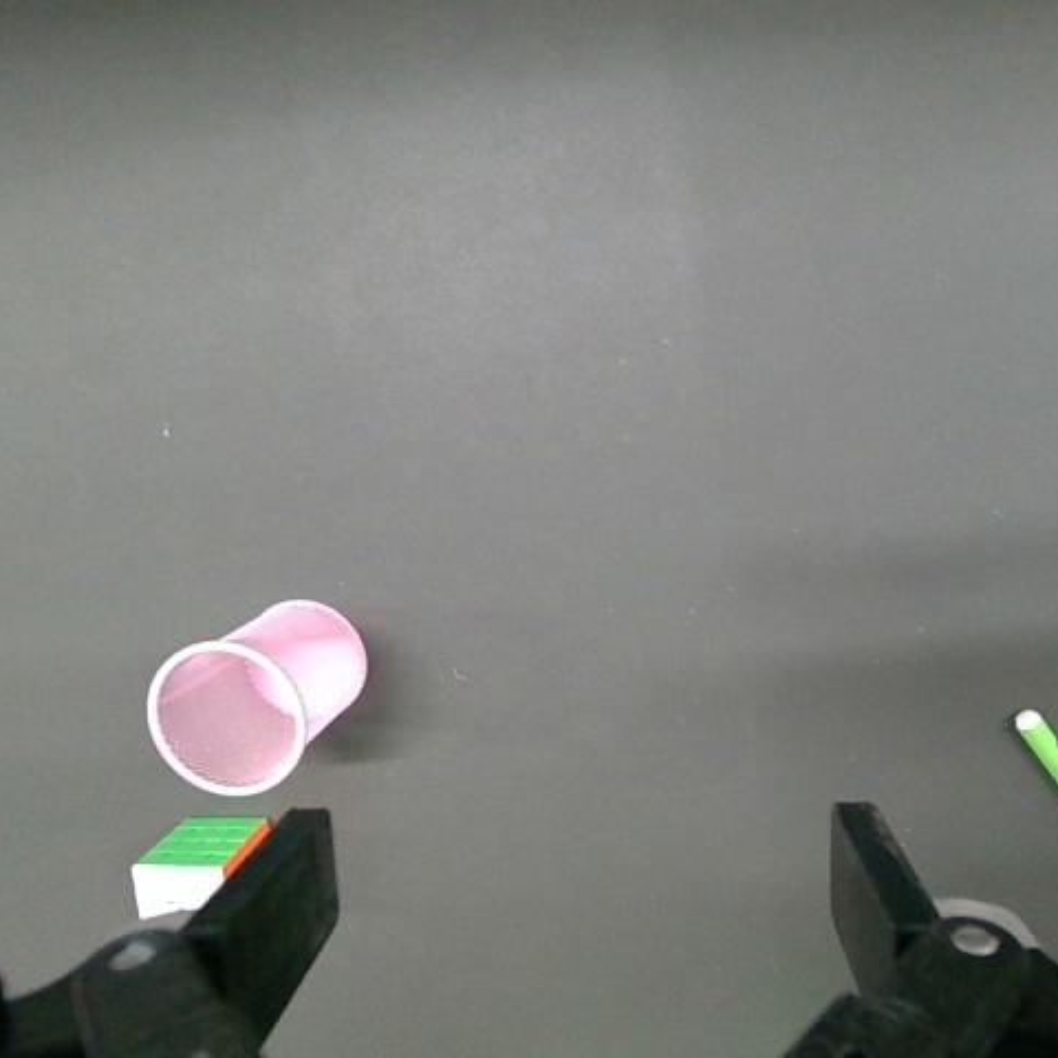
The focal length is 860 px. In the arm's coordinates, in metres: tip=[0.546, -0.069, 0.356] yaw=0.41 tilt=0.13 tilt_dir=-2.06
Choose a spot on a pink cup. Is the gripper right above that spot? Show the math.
Pink cup: pixel (239, 704)
Going straight down, the gripper lands at: (682, 541)
Gap right in the image ≈ -0.270 m
Gap up in the image ≈ -0.094 m
Image right, in the arm's axes = (cos(yaw), sin(yaw)) = (cos(0.41), sin(0.41)) = (0.917, 0.399)
Image up, in the arm's axes = (-sin(yaw), cos(yaw)) = (-0.399, 0.917)
Move = gap right * image right + gap up * image up = -0.270 * (0.917, 0.399) + (-0.094) * (-0.399, 0.917) = (-0.210, -0.194) m
Target = tip + move = (0.546, -0.069) + (-0.210, -0.194) = (0.336, -0.263) m
Distance to move = sqrt((-0.210)^2 + (-0.194)^2) = 0.286 m
Lined up (within 0.02 m)? 0.286 >= 0.02, so no
